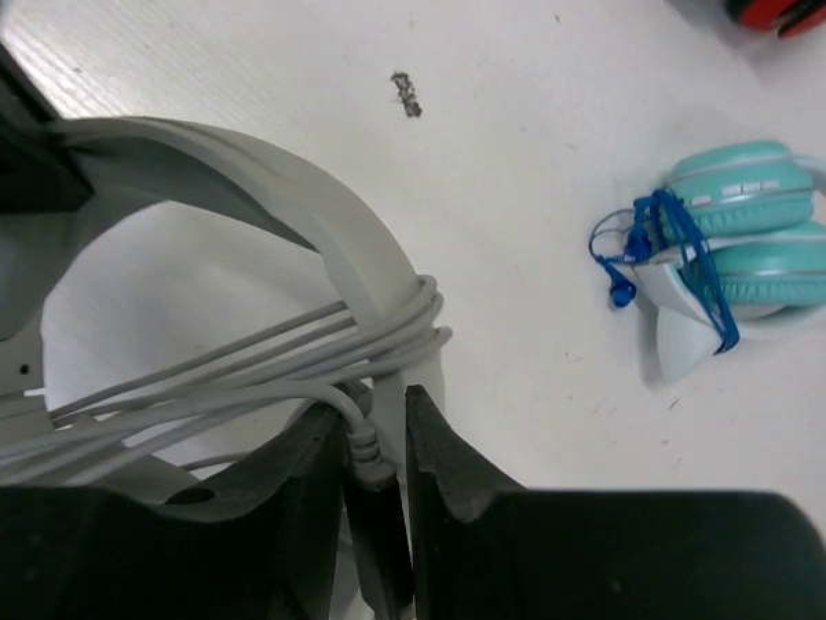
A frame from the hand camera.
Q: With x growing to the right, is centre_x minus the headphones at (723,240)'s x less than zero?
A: yes
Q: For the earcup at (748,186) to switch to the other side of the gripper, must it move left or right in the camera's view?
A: left
